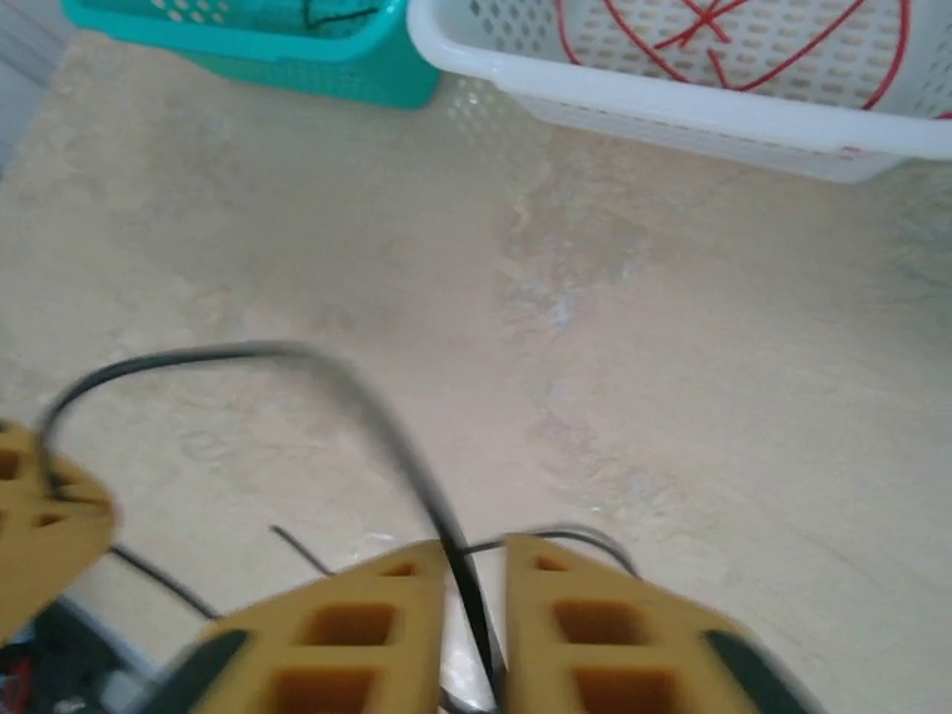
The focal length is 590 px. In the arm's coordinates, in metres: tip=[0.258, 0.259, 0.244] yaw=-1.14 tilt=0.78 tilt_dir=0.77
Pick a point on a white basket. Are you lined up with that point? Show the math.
White basket: pixel (801, 122)
Spot straight below the gripper: (614, 526)
Error right in the picture ≈ 0.086 m
Error up in the picture ≈ 0.146 m
Picture right, in the arm's axes = (cos(yaw), sin(yaw)) = (cos(-1.14), sin(-1.14)) = (0.418, -0.909)
Picture up, in the arm's axes = (-sin(yaw), cos(yaw)) = (0.909, 0.418)
Move = error right · picture right + error up · picture up = 0.086 · (0.418, -0.909) + 0.146 · (0.909, 0.418) = (0.169, -0.017) m
Target = tip + move = (0.258, 0.259) + (0.169, -0.017) = (0.427, 0.242) m
Length of the move = √(0.169² + (-0.017)²) = 0.170 m
Lined up (within 0.02 m)? 0.170 ≥ 0.02, so no
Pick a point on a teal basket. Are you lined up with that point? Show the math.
Teal basket: pixel (335, 48)
Spot straight below the gripper: (614, 526)
Error right in the picture ≈ -0.115 m
Error up in the picture ≈ 0.232 m
Picture right, in the arm's axes = (cos(yaw), sin(yaw)) = (cos(-1.14), sin(-1.14)) = (0.418, -0.909)
Picture up, in the arm's axes = (-sin(yaw), cos(yaw)) = (0.909, 0.418)
Move = error right · picture right + error up · picture up = -0.115 · (0.418, -0.909) + 0.232 · (0.909, 0.418) = (0.163, 0.202) m
Target = tip + move = (0.258, 0.259) + (0.163, 0.202) = (0.421, 0.461) m
Length of the move = √(0.163² + 0.202²) = 0.260 m
Lined up (within 0.02 m)? 0.260 ≥ 0.02, so no
